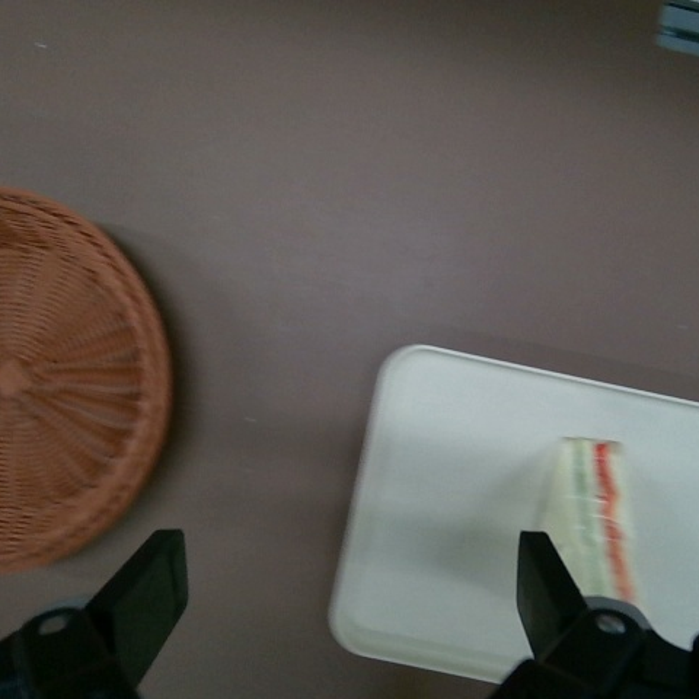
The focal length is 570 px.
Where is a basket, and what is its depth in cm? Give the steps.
Position in the image: (50, 367)
Edges: (50, 201), (50, 561)
Apparent size = 561 - 201 = 360 px
Actual size ≈ 26.9 cm
Depth = focal length · actual size / apparent size = 570 · 26.9 / 360 = 42.6 cm
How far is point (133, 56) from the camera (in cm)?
46.6
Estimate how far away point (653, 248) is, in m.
0.463
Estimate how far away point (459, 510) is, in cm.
47.1
